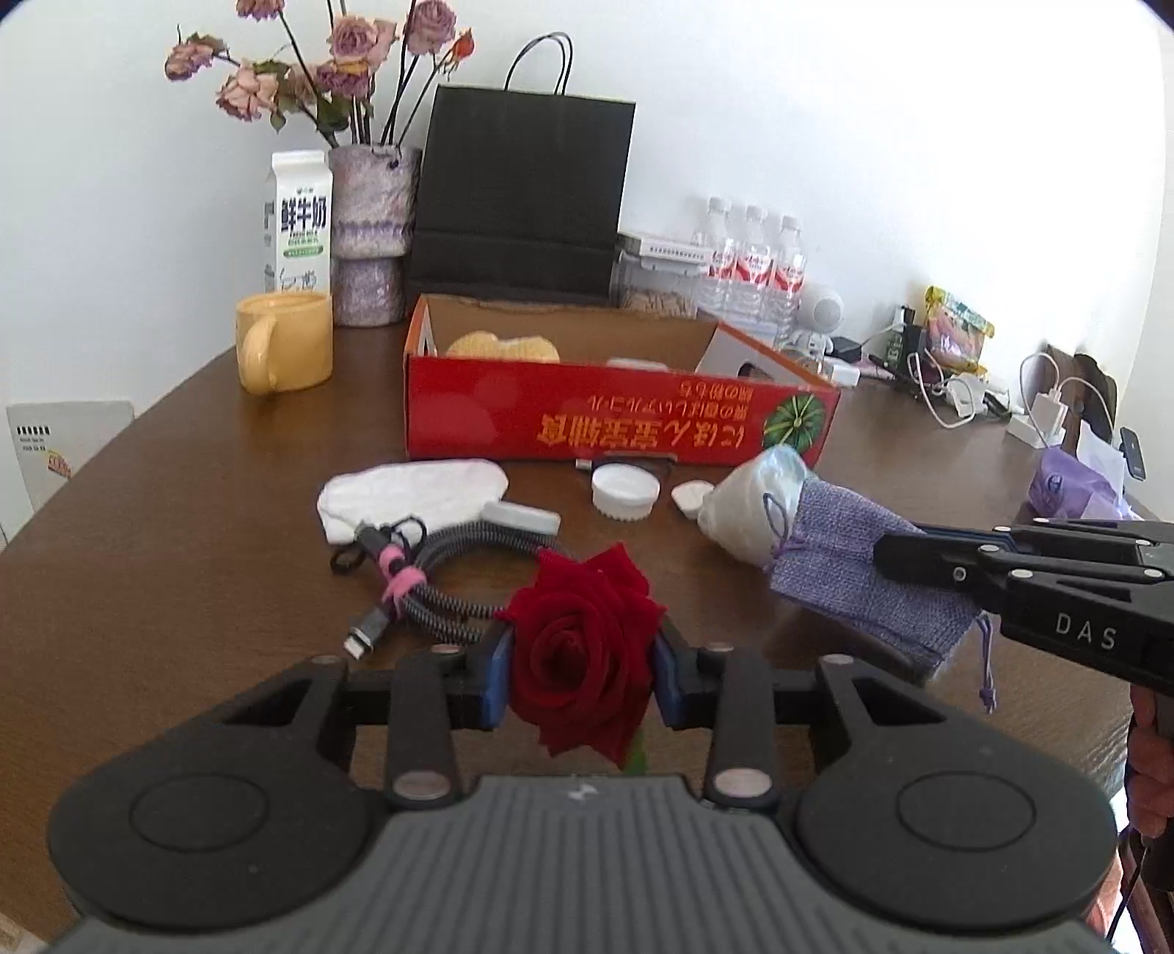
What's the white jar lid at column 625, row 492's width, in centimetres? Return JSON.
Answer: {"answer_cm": 4.0}
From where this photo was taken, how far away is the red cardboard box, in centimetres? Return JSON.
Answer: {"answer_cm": 37.8}
